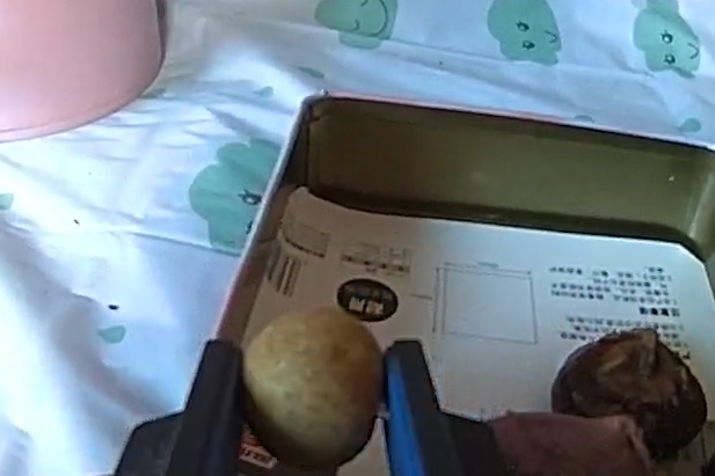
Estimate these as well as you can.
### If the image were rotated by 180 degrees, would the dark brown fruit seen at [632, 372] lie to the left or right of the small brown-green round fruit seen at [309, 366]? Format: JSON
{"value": "left"}

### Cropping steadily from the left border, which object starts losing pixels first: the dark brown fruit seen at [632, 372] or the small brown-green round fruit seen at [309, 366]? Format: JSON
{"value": "the small brown-green round fruit"}

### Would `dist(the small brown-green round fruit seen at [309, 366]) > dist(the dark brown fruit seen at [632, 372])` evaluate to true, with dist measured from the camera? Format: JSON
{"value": "no"}

